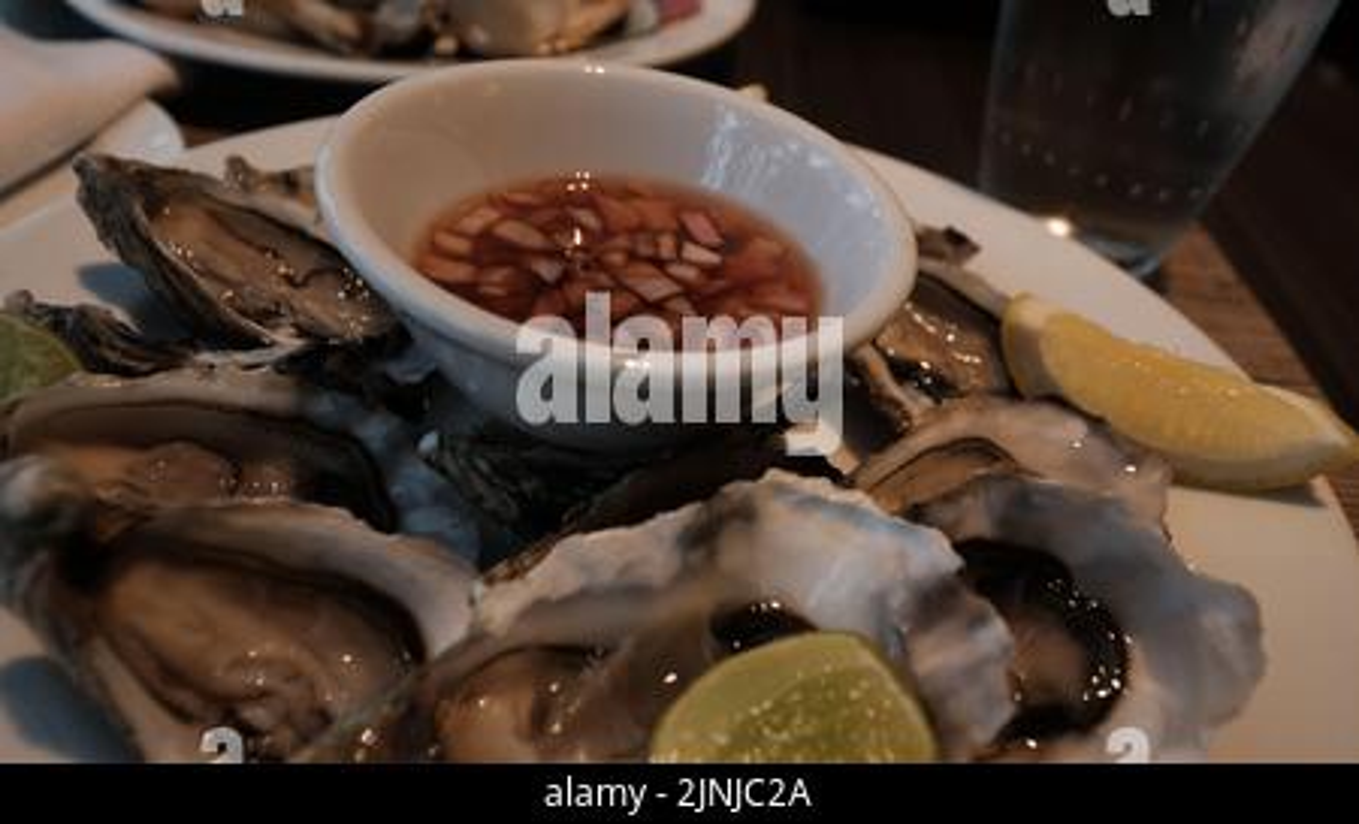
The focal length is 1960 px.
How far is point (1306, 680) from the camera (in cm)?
28.1
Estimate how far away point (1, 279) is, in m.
0.315
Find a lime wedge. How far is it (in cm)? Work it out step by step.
Location: (798, 707)
Edges: (662, 719), (916, 704)
Span in pixels = sqrt((916 - 662)^2 + (719 - 704)^2) = 254 px
Actual span: about 3.1 cm
Depth = focal length * actual span / span in pixels = 1960 * 3.1 / 254 = 23.9 cm
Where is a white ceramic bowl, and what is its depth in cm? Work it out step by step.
Location: (602, 140)
Edges: (318, 182), (910, 230)
Span in pixels = sqrt((910 - 318)^2 + (230 - 182)^2) = 594 px
Actual span: about 9.5 cm
Depth = focal length * actual span / span in pixels = 1960 * 9.5 / 594 = 31.3 cm
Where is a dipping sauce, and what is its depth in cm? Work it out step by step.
Location: (617, 255)
Edges: (424, 239), (810, 270)
Span in pixels = sqrt((810 - 424)^2 + (270 - 239)^2) = 387 px
Actual span: about 6.2 cm
Depth = focal length * actual span / span in pixels = 1960 * 6.2 / 387 = 31.4 cm
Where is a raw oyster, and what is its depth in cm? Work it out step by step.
Location: (690, 617)
Edges: (309, 756), (955, 581)
Span in pixels = sqrt((955 - 309)^2 + (756 - 581)^2) = 669 px
Actual span: about 8.7 cm
Depth = focal length * actual span / span in pixels = 1960 * 8.7 / 669 = 25.5 cm
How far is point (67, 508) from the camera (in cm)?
24.1
